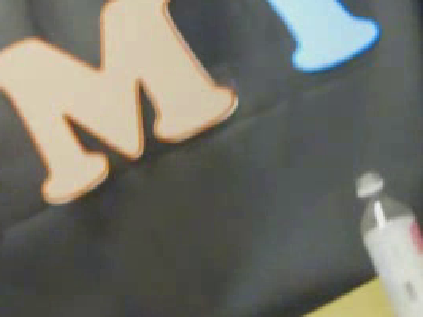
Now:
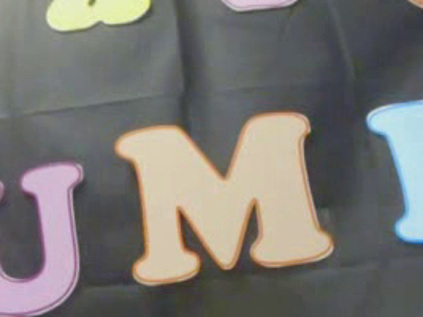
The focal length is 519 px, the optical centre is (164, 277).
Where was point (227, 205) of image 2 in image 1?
[112, 94]
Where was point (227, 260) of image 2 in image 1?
[134, 149]
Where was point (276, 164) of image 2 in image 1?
[147, 38]
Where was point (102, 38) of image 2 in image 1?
out of view
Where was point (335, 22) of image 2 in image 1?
out of view
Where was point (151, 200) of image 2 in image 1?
[34, 118]
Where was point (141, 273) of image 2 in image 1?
[53, 193]
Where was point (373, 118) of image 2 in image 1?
out of view
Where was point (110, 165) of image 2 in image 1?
out of view
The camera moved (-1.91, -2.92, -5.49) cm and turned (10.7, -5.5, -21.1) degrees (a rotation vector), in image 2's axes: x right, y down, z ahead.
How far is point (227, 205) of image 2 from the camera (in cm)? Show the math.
Match in image 1: (112, 94)
Lens distortion: too large to triangulate
Depth ≈ 90.1 cm
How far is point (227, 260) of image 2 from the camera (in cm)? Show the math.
Match in image 1: (134, 149)
Lens distortion: too large to triangulate
Depth ≈ 89.2 cm
